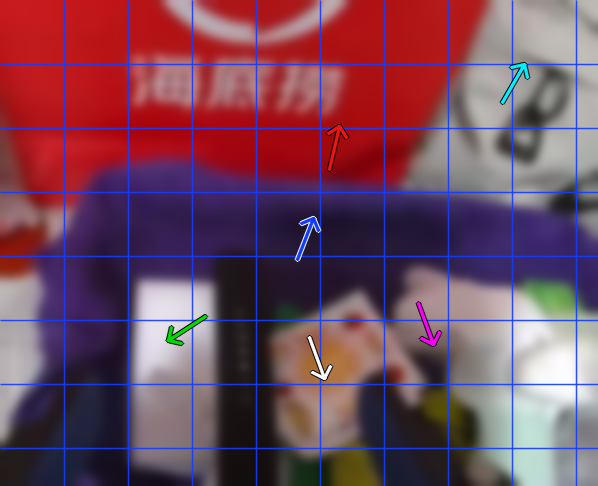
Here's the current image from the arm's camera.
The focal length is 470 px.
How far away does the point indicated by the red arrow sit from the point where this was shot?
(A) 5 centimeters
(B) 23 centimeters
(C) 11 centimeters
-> B
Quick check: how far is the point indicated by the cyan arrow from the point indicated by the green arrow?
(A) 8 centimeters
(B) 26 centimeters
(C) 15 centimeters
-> B
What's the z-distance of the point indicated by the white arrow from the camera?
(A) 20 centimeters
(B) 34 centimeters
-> A
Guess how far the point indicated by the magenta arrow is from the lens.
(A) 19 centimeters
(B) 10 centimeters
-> A
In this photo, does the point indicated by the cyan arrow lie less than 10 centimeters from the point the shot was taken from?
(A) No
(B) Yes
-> A
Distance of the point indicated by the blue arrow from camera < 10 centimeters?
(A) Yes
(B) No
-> B
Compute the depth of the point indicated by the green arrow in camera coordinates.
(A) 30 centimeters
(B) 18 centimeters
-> B
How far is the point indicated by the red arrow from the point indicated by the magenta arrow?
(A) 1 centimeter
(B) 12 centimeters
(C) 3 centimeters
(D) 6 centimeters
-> B
